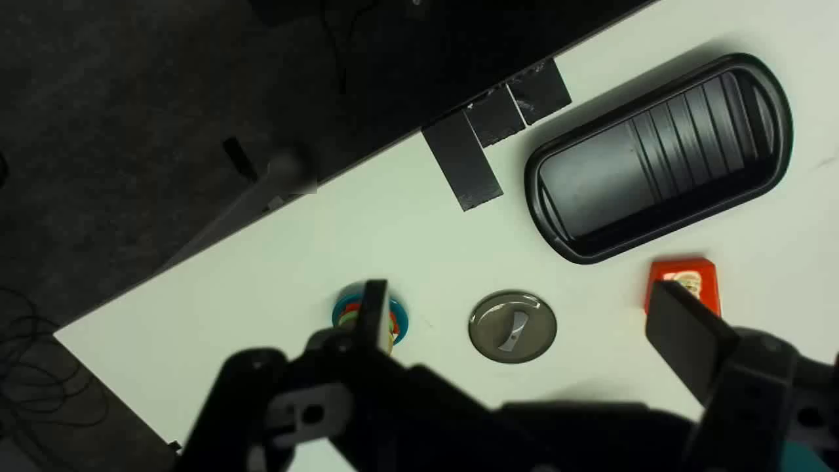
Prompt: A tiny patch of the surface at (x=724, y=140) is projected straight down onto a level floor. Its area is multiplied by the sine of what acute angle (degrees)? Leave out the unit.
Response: 89

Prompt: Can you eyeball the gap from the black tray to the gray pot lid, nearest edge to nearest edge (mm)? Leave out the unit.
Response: 81

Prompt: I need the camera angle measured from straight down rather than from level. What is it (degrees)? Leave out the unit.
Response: 27

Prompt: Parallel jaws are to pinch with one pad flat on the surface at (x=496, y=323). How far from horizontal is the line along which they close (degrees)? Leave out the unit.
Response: 88

